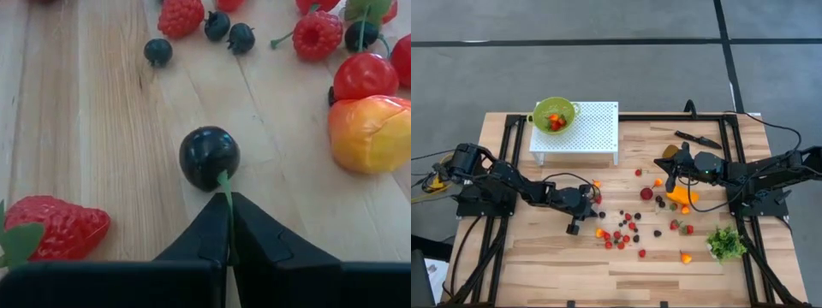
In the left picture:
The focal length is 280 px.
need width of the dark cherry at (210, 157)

Around 24mm, I'd say.

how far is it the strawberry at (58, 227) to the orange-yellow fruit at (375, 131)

roughly 112mm

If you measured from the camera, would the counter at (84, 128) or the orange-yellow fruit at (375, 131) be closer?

That's the orange-yellow fruit.

